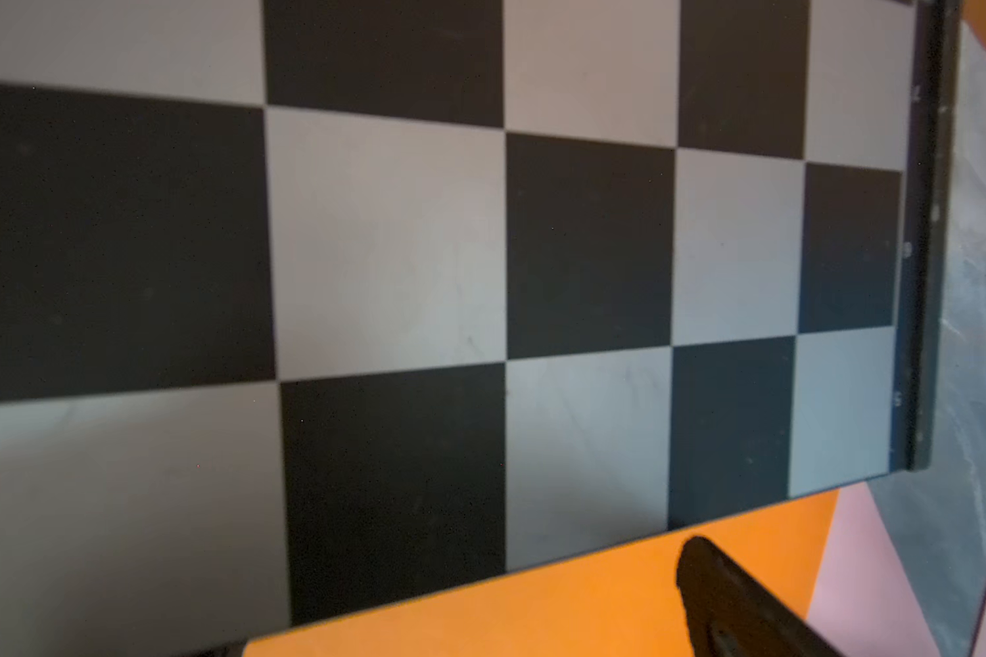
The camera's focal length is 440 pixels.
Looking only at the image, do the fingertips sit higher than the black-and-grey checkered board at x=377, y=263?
no
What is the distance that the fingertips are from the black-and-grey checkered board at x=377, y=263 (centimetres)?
6.6
